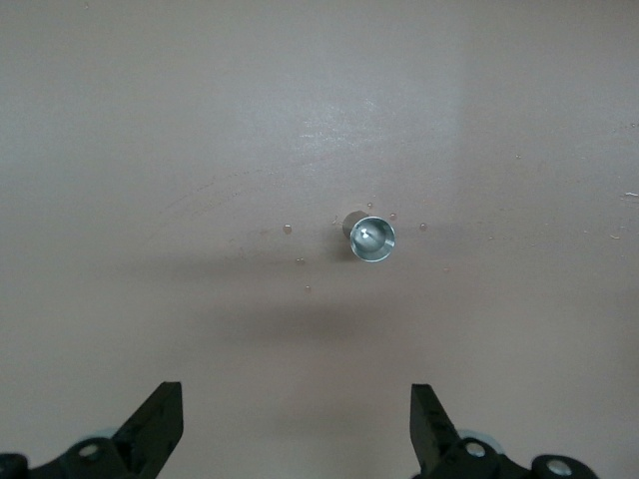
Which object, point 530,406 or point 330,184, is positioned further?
point 530,406

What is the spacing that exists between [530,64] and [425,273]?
301 mm

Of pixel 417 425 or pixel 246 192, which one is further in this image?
pixel 246 192

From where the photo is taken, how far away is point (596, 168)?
1.693 feet

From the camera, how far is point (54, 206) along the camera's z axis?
0.493 meters

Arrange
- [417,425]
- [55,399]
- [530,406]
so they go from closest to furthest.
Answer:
[417,425], [55,399], [530,406]

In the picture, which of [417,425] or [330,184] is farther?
[330,184]

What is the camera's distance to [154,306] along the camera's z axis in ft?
1.712

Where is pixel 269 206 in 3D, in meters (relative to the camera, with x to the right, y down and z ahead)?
(-0.070, -0.049, 0.506)

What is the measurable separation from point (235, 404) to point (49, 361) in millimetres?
261

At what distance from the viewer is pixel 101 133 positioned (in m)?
0.481

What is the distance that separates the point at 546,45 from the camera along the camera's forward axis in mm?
486

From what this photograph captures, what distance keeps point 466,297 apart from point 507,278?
0.206 ft

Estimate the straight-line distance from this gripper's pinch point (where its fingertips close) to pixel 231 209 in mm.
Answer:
373

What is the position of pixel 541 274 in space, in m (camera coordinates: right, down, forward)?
(0.307, 0.044, 0.539)

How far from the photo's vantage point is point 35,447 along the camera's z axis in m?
0.547

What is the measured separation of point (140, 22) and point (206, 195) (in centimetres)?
21.9

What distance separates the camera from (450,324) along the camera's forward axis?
0.546 m

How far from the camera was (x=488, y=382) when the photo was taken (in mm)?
564

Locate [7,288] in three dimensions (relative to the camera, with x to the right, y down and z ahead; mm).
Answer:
(-418, 60, 508)

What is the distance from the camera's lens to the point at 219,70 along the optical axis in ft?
1.558

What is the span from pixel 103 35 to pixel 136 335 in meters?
0.383

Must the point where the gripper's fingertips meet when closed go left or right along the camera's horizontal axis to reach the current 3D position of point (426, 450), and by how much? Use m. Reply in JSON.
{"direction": "right", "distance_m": 0.045}

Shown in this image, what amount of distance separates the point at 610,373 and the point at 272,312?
1.668 ft

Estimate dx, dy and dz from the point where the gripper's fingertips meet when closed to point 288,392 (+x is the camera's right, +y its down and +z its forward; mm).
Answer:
(-40, 151, 388)

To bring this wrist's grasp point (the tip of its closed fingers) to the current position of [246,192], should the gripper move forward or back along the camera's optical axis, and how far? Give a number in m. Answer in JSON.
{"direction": "forward", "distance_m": 0.337}

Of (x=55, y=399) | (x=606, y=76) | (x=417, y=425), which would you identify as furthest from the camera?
(x=55, y=399)
